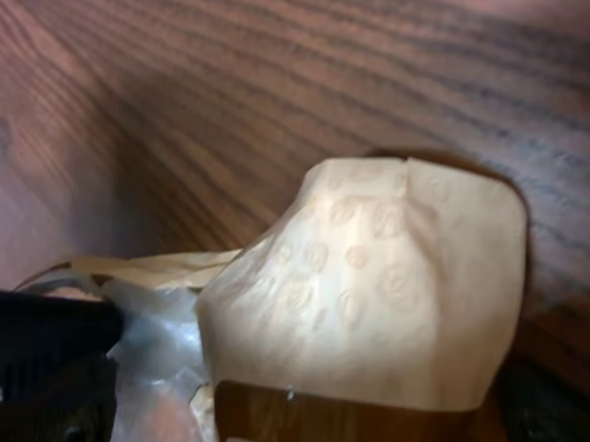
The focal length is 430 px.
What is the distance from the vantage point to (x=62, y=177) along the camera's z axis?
199 millimetres

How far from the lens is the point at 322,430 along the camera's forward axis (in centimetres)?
7.0

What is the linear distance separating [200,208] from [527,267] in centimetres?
10.2

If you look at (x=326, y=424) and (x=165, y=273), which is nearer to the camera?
(x=326, y=424)

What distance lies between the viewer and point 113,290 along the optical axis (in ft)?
0.519

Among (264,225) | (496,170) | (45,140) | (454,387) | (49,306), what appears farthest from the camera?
(45,140)

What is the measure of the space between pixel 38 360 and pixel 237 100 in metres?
0.110

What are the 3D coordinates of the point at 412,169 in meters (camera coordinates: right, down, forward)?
(0.022, -0.010, 0.079)

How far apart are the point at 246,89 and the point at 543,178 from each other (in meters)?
0.085

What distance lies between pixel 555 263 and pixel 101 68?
16.9 cm

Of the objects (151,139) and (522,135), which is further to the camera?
(151,139)

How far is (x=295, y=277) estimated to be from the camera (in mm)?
77

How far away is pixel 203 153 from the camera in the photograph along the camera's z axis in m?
0.143

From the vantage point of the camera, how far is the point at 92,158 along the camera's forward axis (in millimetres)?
182

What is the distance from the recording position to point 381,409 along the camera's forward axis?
0.221ft

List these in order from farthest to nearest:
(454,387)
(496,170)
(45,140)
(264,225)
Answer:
(45,140)
(264,225)
(496,170)
(454,387)

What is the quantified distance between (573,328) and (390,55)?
0.242ft

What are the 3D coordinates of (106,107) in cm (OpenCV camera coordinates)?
(-7.4, -4.5, 17.1)

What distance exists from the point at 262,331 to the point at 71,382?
0.037m

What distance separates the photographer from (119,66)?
16.2 cm

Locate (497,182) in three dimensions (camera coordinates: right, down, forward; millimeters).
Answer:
(42, -8, 85)

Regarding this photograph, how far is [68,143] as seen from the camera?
0.192 meters

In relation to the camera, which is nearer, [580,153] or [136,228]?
[580,153]
